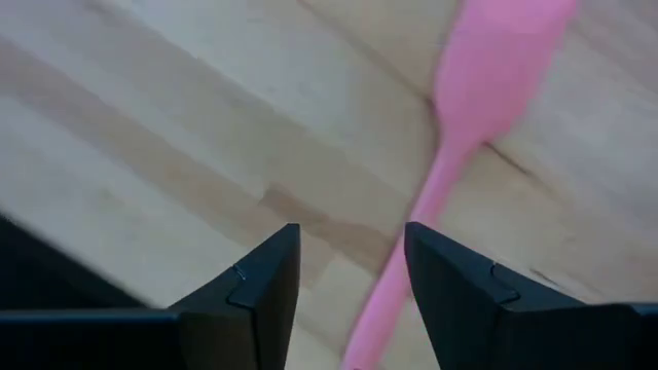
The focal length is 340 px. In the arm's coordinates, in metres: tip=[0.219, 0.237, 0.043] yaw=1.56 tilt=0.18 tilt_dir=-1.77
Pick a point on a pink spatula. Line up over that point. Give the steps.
Pink spatula: at (464, 122)
Where the gripper would land: (369, 189)
Error right in the image ≈ 0.039 m
Error up in the image ≈ 0.031 m
Image right, in the arm's axes = (cos(yaw), sin(yaw)) = (cos(1.56), sin(1.56)) = (0.011, 1.000)
Image up, in the arm's axes = (-sin(yaw), cos(yaw)) = (-1.000, 0.011)
Move = error right · image right + error up · image up = 0.039 · (0.011, 1.000) + 0.031 · (-1.000, 0.011) = (-0.031, 0.039) m
Target = tip + move = (0.219, 0.237) + (-0.031, 0.039) = (0.188, 0.276) m
Distance to move = √((-0.031)² + 0.039²) = 0.050 m
Already lined up (within 0.02 m)? 0.050 ≥ 0.02, so no
